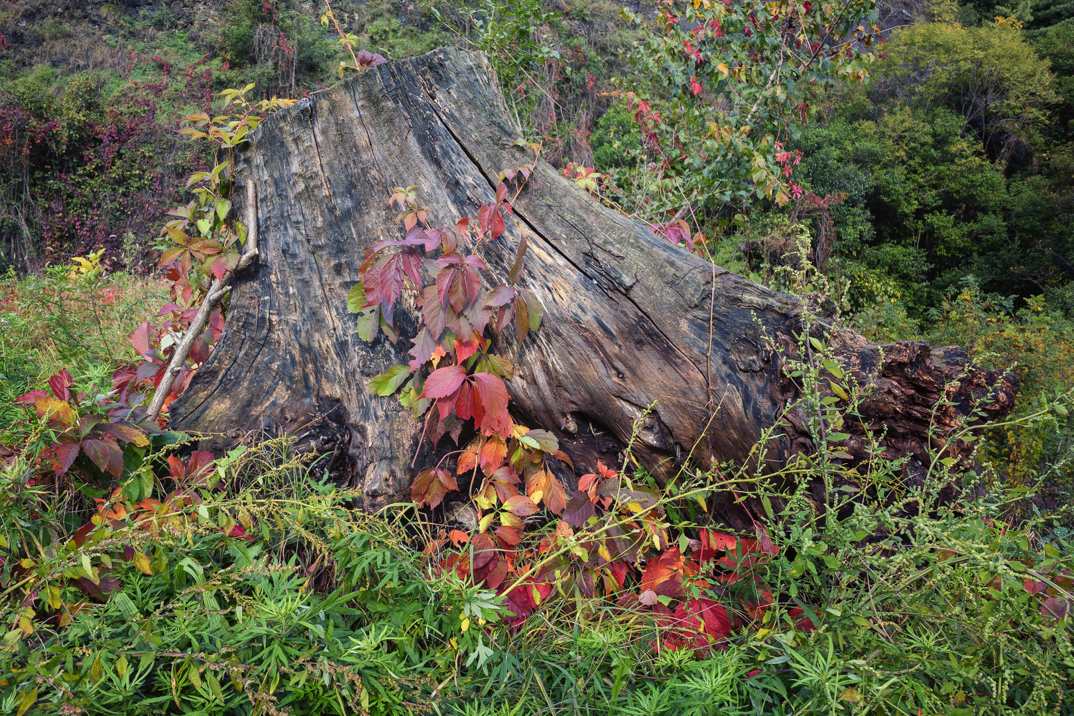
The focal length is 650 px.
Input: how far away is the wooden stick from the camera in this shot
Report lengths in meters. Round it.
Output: Approximately 1.4 metres.
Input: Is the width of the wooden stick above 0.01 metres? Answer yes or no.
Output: Yes.
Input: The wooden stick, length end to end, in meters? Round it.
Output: Approximately 0.6 metres.
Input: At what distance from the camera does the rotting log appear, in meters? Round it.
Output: Approximately 1.3 metres.
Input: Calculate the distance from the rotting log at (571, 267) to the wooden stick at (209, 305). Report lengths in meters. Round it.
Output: Approximately 0.8 metres.
